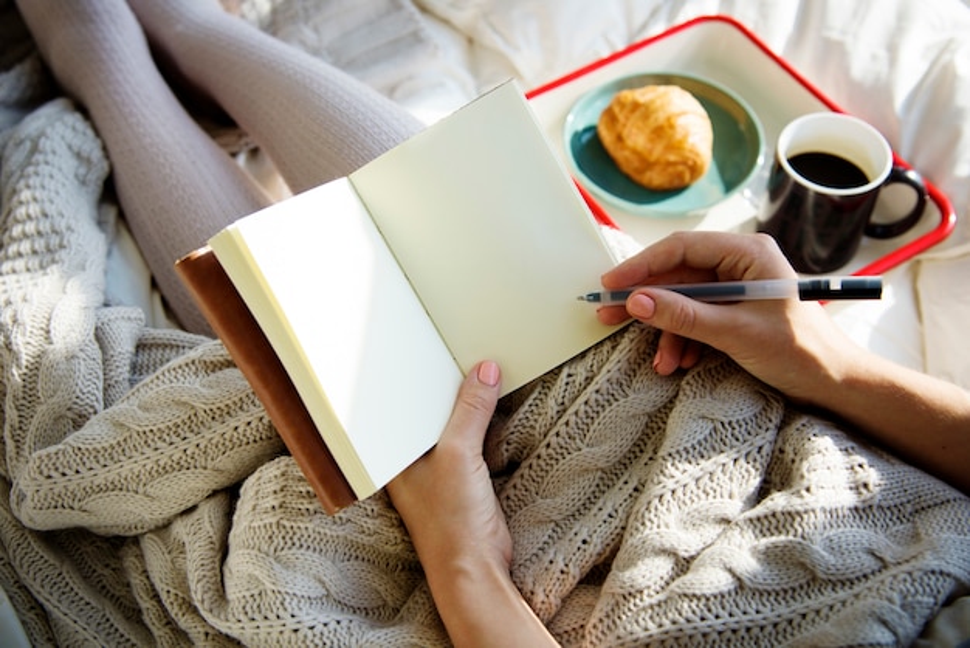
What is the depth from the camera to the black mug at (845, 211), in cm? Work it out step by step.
Opposite edges: (764, 197), (927, 197)
True size parallel to the image plane ≈ 16.1 cm
Apparent size = 927 − 764 = 163 px
Focal length ≈ 760 px
Distance = focal length × true size / apparent size = 760 × 16.1 / 163 = 75.1 cm
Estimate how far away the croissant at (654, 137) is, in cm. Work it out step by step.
Opposite edges: (597, 133), (713, 133)
True size parallel to the image plane ≈ 12.7 cm
Apparent size = 713 − 597 = 116 px
Distance = focal length × true size / apparent size = 760 × 12.7 / 116 = 83.2 cm
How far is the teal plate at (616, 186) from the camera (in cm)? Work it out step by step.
Opposite edges: (563, 144), (764, 144)
True size parallel to the image plane ≈ 23.1 cm
Apparent size = 764 − 563 = 201 px
Distance = focal length × true size / apparent size = 760 × 23.1 / 201 = 87.3 cm
